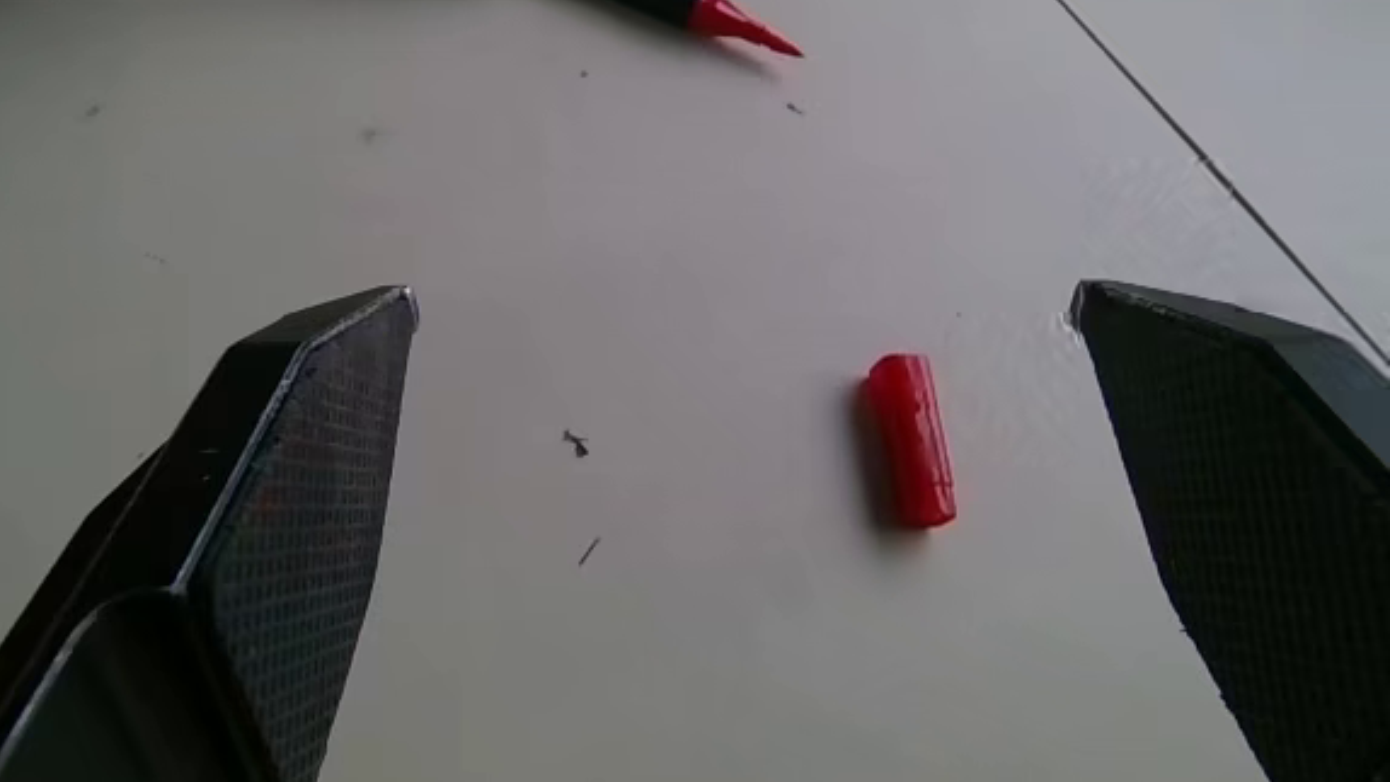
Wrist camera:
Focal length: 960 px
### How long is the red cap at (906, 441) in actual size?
around 3.4 centimetres

